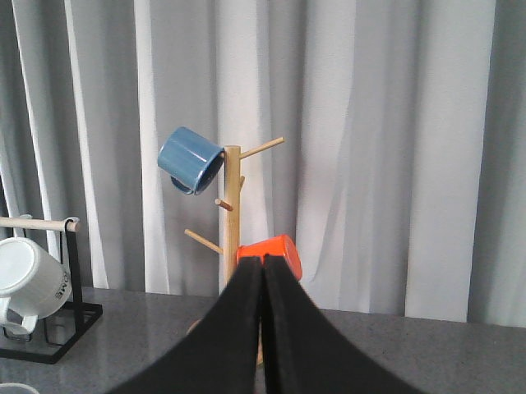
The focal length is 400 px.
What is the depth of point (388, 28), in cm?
57.6
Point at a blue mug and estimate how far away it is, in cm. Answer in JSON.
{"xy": [192, 159], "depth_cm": 53.7}
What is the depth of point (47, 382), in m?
0.519
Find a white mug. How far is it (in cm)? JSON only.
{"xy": [35, 282], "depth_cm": 51.9}
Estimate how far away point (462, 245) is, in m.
0.619
